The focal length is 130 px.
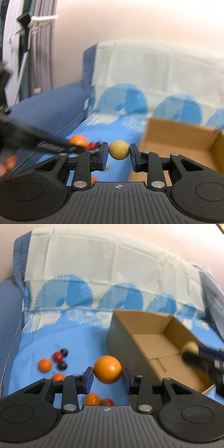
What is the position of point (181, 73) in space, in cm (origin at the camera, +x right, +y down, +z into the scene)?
(34.0, -19.6, 57.1)

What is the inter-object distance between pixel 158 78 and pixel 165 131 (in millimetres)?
300

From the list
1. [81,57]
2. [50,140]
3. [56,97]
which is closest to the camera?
[50,140]

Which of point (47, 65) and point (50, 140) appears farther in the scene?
point (47, 65)

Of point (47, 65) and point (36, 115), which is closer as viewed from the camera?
point (36, 115)

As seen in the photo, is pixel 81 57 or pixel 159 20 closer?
pixel 159 20

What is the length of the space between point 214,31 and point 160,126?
75.1 cm

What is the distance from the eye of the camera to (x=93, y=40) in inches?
32.29

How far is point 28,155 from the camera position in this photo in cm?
35.5

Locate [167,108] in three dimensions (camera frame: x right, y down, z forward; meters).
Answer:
(0.275, -0.020, 0.617)

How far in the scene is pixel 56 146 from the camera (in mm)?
135

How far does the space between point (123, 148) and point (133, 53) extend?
610mm

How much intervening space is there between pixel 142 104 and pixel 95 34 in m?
0.588

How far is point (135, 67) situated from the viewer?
637mm

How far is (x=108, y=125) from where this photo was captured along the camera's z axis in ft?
2.058

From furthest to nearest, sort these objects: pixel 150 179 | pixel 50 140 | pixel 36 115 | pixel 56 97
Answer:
pixel 56 97 → pixel 36 115 → pixel 50 140 → pixel 150 179

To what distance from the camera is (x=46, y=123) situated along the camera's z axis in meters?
0.437

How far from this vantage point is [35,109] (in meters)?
0.419

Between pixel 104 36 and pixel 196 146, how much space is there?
82.7 centimetres

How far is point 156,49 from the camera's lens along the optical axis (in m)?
0.590

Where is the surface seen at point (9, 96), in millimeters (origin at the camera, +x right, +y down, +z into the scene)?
(-731, -115, 721)

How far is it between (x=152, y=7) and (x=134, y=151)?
90.4 cm

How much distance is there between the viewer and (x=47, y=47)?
2.865 ft
